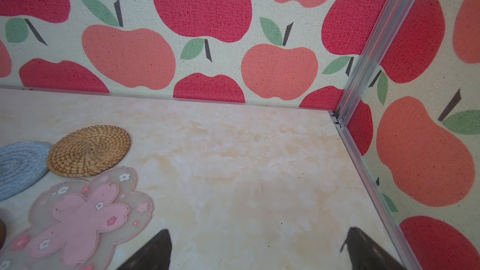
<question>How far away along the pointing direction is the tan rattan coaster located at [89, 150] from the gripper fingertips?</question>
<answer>~0.199 meters.</answer>
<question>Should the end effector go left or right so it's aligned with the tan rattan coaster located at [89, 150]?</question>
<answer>Left.</answer>
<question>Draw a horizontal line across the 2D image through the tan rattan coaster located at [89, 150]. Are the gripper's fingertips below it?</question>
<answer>Yes.</answer>
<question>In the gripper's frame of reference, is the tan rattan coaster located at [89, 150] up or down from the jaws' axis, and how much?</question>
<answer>0.068 meters down.</answer>
